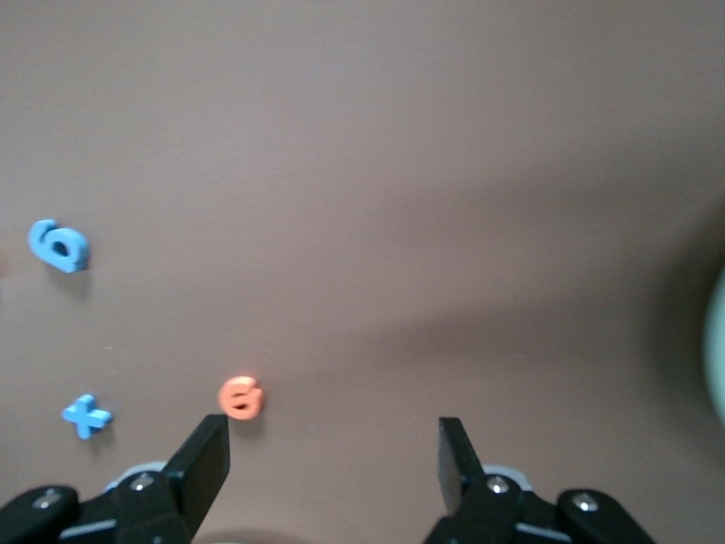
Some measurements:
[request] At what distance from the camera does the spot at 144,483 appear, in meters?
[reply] 0.109 m.
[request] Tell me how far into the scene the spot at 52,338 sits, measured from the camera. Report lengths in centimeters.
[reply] 29.2 cm.
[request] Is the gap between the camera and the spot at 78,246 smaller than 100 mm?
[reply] No.
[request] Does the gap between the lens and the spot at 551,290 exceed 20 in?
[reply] No.
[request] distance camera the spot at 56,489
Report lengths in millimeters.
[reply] 104 mm.
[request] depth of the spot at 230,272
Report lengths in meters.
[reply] 0.263 m.
